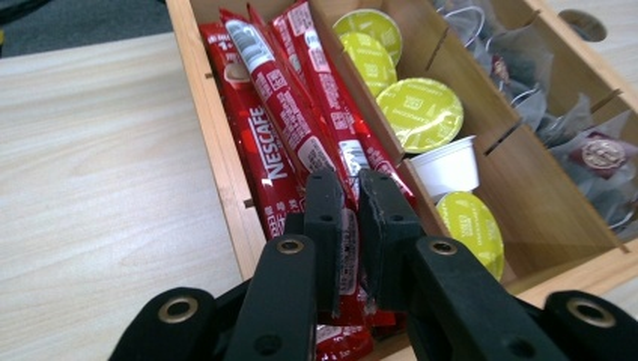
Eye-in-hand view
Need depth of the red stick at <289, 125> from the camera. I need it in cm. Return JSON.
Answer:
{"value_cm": 13.6}
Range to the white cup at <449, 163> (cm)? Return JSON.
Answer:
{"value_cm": 17.4}
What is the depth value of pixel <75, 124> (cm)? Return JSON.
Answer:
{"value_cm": 22.1}
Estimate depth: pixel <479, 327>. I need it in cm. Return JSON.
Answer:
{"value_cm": 5.2}
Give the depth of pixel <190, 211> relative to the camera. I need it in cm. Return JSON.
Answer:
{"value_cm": 20.1}
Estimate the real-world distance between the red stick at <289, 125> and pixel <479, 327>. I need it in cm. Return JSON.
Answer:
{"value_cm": 10.4}
